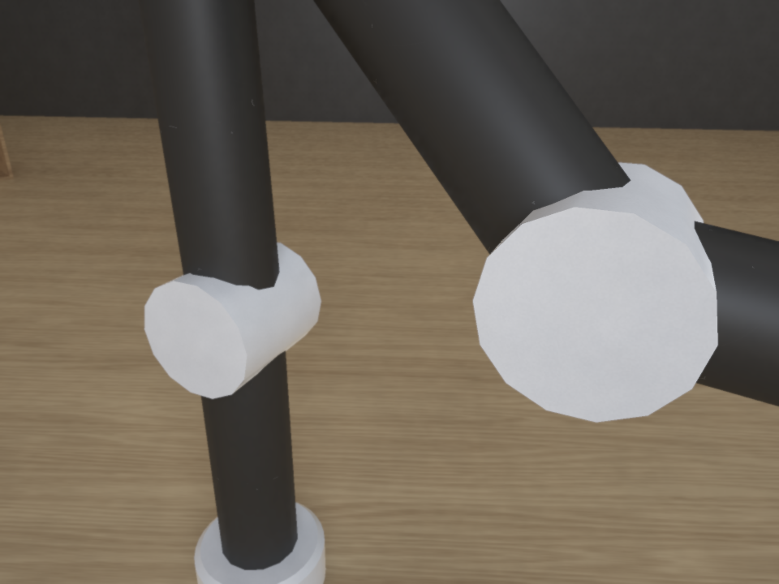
What is the distance between the camera and the point at (x=256, y=414)? Roughly is fine. Write numbers in words. Thirty-one centimetres
How far is the point at (x=606, y=252) from the point at (x=493, y=278)? Roughly is fine. Write numbers in words. Three centimetres
What distance is the point at (x=523, y=126) from the camera at? Roughly is fine. Write numbers in words. Sixteen centimetres
Find the depth of the point at (x=437, y=234). Roughly is fine. Write numbers in words. One hundred eight centimetres
Is the point at (x=79, y=409) nearer to the point the photo was taken from than the point at (x=493, y=278)? Nope
Tell which is farther away: the point at (x=298, y=508) or the point at (x=606, y=252). The point at (x=298, y=508)
